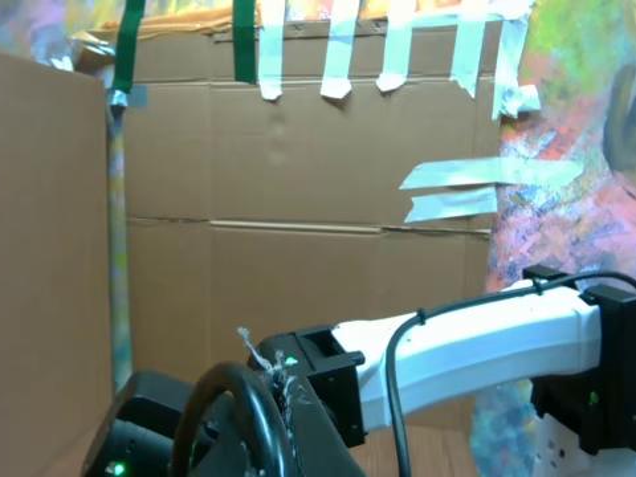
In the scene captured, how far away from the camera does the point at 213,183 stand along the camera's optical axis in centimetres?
95.5

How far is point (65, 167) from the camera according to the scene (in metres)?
0.793

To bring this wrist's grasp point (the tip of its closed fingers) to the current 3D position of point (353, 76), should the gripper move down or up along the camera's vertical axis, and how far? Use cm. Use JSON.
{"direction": "up", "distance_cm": 36.4}

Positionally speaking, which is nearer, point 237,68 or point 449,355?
point 449,355

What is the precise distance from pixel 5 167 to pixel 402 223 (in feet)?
2.398

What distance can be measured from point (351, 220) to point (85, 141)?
576 millimetres

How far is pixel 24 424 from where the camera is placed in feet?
2.371

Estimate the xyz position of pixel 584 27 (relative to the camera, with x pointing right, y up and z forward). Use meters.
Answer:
(0.489, 0.389, 0.824)

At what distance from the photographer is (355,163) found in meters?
0.909

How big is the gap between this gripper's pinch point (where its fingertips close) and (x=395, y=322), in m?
0.236

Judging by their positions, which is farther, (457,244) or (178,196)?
(178,196)

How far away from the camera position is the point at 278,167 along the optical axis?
0.931m

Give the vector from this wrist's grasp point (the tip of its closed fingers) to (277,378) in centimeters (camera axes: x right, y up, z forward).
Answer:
(-1.6, -5.0, 16.2)

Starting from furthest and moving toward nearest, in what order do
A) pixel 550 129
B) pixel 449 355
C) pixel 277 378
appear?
pixel 550 129 → pixel 449 355 → pixel 277 378

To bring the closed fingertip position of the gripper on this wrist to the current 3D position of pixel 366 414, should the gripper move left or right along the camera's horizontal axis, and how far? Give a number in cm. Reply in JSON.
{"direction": "right", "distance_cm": 3.8}

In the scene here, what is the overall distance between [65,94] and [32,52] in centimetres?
30.6

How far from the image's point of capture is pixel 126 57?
36.61 inches

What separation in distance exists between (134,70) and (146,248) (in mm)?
406

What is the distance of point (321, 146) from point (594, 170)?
529 mm

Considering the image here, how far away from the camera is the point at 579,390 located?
33.6 cm

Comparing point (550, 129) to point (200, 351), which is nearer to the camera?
point (550, 129)

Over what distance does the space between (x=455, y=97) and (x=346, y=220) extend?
0.324m

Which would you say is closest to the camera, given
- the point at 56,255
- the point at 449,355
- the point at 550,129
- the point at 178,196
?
the point at 449,355

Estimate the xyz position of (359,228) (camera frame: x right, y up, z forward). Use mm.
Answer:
(87, 21, 929)

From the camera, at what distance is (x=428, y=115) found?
0.878 m

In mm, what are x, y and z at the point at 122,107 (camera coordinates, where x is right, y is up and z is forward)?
(-449, 300, 955)

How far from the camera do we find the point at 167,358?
1.034 metres
